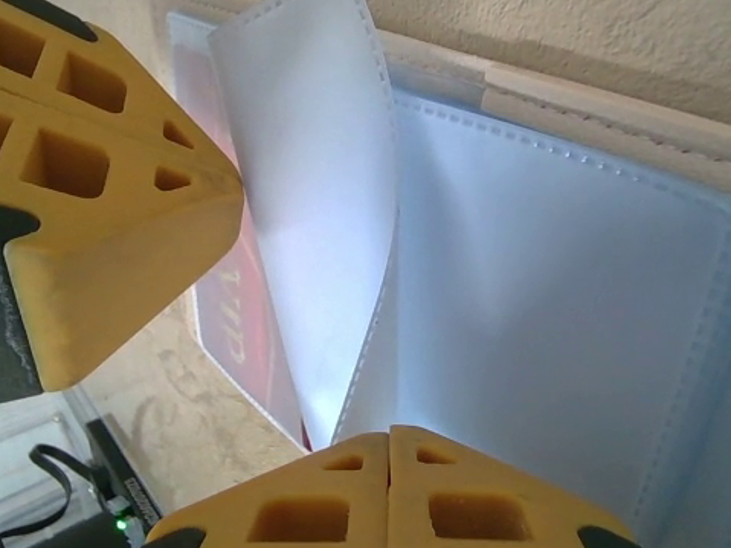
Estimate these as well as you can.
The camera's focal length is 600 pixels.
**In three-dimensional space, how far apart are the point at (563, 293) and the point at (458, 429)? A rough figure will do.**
Close to 3 centimetres.

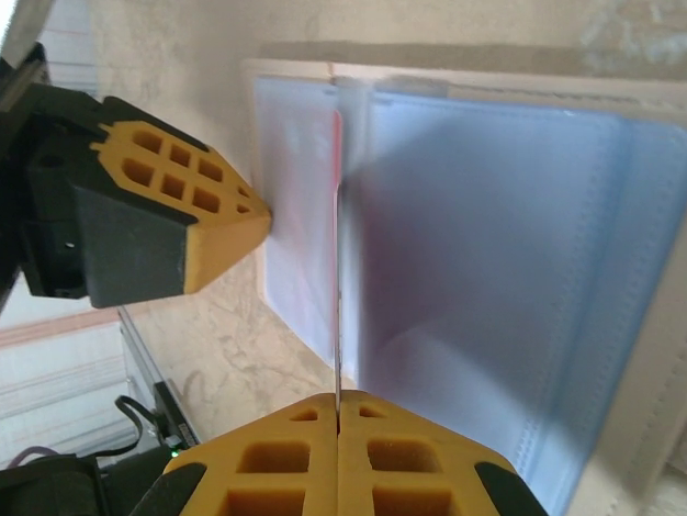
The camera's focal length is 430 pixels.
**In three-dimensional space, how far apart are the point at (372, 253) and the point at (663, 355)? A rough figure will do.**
Close to 8 centimetres.

